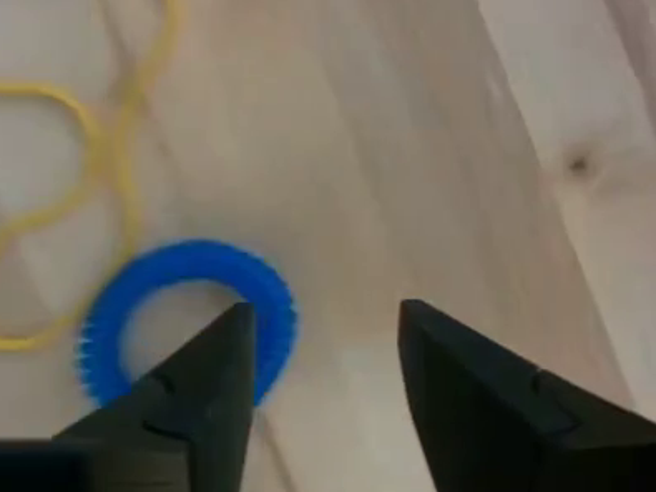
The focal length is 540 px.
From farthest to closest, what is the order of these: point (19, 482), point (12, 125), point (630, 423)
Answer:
point (12, 125) → point (630, 423) → point (19, 482)

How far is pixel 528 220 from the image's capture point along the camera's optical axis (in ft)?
0.472

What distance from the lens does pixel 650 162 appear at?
14.5cm

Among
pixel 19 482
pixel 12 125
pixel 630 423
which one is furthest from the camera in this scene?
pixel 12 125

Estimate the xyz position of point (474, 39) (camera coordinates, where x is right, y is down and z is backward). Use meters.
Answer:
(0.037, -0.052, -0.139)

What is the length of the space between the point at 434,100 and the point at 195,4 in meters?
0.065

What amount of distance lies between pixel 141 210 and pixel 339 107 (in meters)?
0.057

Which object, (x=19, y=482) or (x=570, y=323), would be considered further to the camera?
(x=570, y=323)

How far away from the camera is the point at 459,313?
14.4cm

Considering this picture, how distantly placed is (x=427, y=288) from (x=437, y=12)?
0.230ft

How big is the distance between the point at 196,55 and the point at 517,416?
0.362 ft

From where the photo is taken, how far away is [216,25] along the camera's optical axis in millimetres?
133

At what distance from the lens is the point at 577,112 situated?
0.468ft

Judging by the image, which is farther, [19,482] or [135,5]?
[135,5]

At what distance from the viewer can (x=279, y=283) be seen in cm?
13.4

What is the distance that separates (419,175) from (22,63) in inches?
4.11

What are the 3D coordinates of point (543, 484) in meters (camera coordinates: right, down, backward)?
(0.024, 0.026, -0.062)

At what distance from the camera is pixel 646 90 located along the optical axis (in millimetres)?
144

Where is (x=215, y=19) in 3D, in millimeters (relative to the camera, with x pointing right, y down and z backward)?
(-28, -57, -133)

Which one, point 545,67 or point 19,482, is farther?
point 545,67

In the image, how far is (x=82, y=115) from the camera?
131 mm

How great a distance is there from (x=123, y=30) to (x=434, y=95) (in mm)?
80

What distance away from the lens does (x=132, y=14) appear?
131mm
